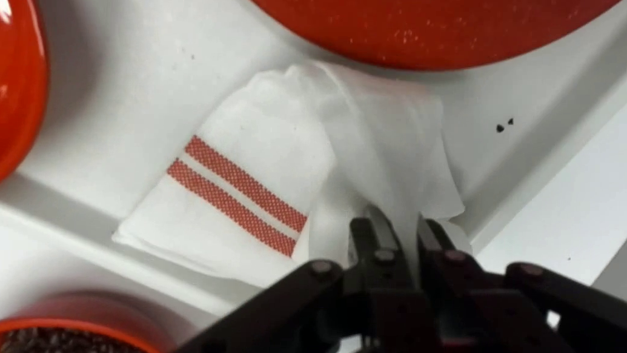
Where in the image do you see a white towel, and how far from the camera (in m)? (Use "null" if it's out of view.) x=260, y=174, 0.236 m
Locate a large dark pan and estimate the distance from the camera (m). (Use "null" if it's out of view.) null
